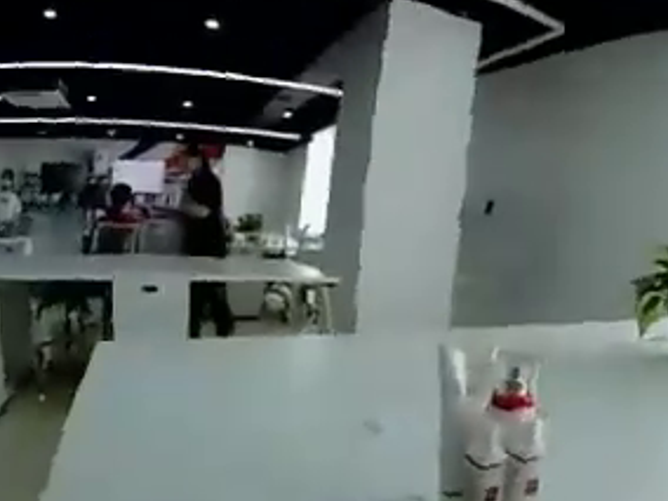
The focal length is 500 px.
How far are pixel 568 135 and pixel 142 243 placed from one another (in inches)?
135.66

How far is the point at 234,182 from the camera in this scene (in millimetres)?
6178

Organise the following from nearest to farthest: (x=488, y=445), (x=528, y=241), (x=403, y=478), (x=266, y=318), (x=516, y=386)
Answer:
(x=488, y=445)
(x=516, y=386)
(x=403, y=478)
(x=528, y=241)
(x=266, y=318)

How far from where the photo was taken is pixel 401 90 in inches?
117.65

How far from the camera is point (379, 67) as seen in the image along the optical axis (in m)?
2.959

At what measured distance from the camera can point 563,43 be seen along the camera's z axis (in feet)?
10.691

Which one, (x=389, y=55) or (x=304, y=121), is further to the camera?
(x=304, y=121)

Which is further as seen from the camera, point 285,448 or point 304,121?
point 304,121

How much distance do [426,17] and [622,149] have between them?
154.5cm

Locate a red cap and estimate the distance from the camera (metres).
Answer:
(513, 398), 0.420 metres

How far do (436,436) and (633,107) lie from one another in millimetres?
2942

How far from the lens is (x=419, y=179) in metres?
3.113

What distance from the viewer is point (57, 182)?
4.931m

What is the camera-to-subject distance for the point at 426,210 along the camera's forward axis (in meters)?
3.151

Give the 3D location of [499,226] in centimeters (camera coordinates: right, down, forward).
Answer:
(127.4, -19.1, 369.8)

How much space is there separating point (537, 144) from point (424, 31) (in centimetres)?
121.5

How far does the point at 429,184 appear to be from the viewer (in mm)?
3135

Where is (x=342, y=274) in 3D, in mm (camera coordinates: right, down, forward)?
(53, 151, 3210)
